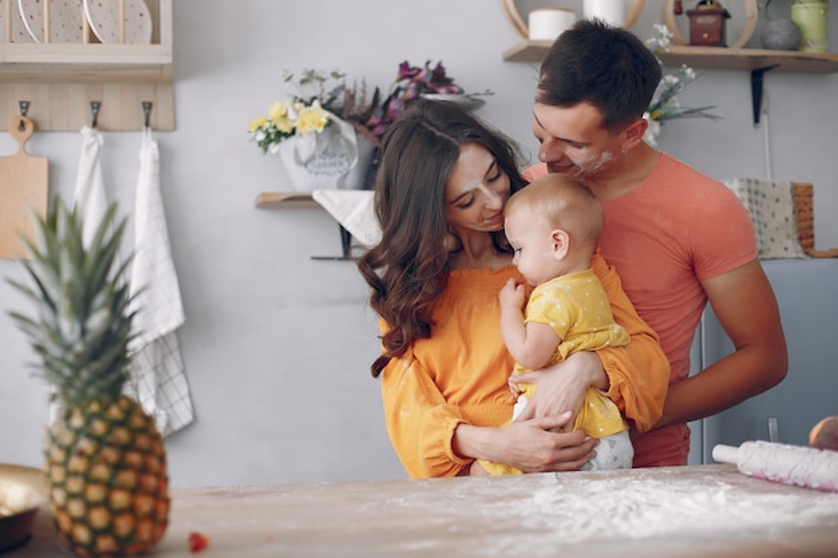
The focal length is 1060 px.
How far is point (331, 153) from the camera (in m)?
2.928
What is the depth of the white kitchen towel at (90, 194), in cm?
297.3
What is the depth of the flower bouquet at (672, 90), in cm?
324.8
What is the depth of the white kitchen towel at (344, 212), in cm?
289.1
